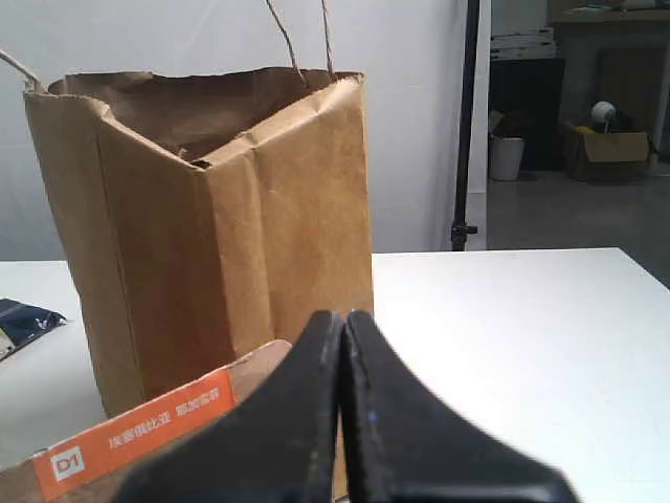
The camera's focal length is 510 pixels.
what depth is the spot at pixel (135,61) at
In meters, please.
0.903m.
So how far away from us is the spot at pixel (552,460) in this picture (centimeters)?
37.2cm.
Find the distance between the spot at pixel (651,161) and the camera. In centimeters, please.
387.3cm.
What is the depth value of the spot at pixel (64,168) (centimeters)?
26.9cm.
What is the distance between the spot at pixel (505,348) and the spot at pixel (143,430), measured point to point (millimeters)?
410mm.
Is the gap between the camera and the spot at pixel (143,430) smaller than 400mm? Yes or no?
Yes.
